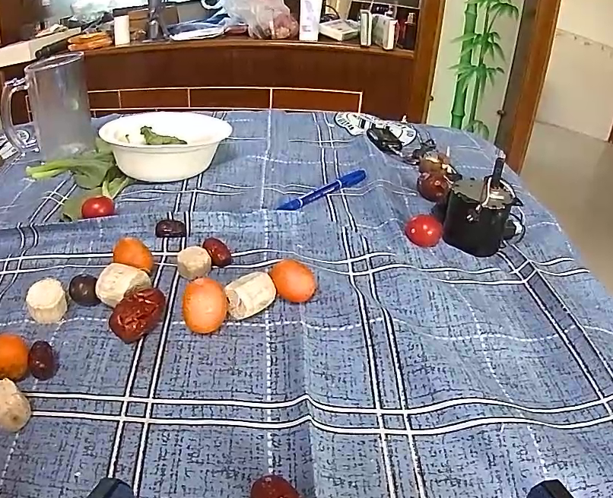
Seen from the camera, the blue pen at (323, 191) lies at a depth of 19 inches.
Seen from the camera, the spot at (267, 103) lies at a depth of 42 inches.
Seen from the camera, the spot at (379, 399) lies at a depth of 10 inches.
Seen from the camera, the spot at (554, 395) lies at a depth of 10 inches.
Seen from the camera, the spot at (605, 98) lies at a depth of 146 inches.
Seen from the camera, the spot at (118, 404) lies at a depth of 10 inches.
